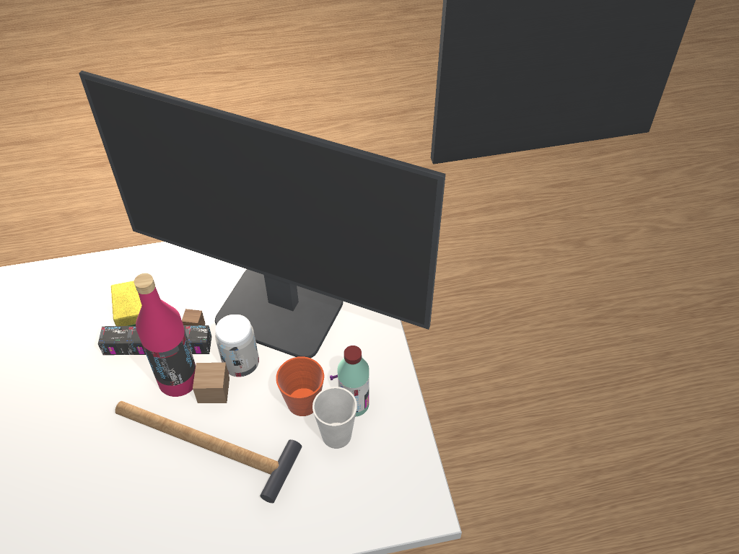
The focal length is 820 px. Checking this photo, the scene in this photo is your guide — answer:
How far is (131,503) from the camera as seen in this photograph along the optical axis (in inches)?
54.38

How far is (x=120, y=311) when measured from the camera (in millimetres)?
1587

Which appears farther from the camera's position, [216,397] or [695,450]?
[695,450]

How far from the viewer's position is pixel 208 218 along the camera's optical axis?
1.47 metres

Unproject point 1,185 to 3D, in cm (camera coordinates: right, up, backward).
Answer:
(-122.8, 30.4, -271.9)

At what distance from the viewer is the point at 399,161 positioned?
46.55 inches

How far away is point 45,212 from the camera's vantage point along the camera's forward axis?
8.675 ft

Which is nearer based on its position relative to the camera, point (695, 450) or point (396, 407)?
point (396, 407)

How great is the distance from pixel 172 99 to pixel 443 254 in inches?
54.70

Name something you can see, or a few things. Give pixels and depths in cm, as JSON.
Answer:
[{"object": "bottle", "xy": [355, 377], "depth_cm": 138.5}, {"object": "block", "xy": [211, 382], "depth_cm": 146.6}]

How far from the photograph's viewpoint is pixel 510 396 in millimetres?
2222

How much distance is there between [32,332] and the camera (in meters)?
1.60

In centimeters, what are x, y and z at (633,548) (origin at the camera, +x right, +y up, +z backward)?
(63.6, -65.4, -196.2)

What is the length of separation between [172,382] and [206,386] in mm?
65

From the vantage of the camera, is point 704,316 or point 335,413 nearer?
point 335,413

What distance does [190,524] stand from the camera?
1360 mm

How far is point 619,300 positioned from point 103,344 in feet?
5.02

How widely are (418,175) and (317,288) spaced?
40.2cm
